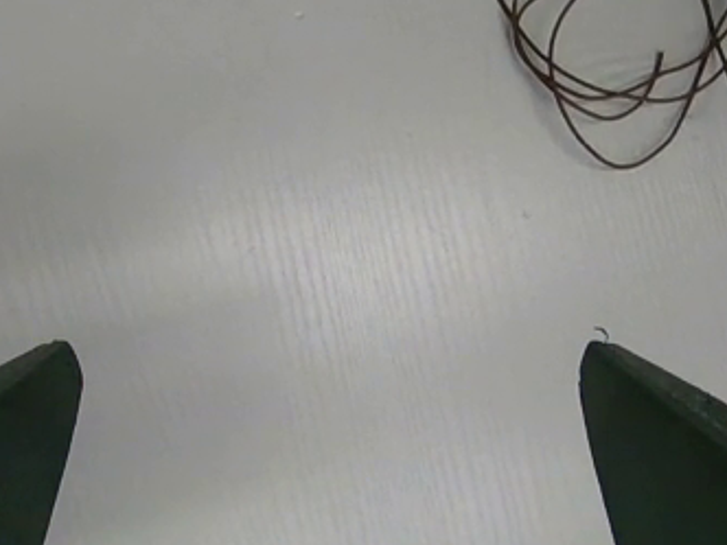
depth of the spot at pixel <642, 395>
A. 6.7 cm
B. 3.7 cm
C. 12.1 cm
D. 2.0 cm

C

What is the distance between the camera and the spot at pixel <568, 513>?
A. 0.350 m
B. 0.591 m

A

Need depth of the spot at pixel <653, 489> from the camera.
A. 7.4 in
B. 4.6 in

B

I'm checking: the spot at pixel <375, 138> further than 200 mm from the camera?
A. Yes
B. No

A

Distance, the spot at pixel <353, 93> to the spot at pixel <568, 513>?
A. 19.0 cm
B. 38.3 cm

A

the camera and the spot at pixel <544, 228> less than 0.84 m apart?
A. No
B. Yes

B

